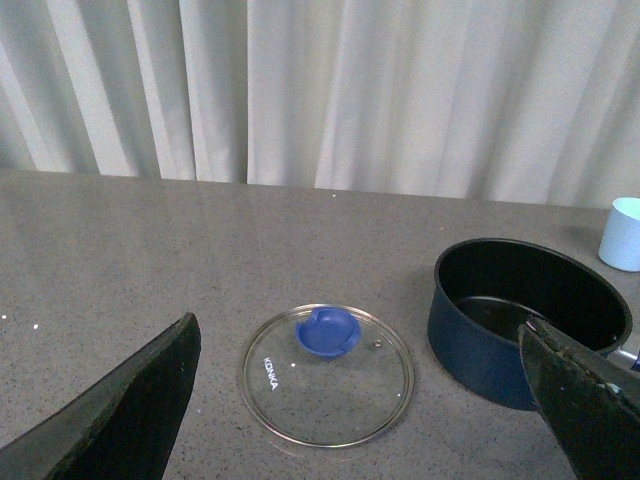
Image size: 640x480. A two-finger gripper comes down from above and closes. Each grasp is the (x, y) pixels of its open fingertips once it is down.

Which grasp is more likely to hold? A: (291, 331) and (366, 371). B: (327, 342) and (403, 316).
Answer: A

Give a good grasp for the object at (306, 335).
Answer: [[284, 350], [369, 353]]

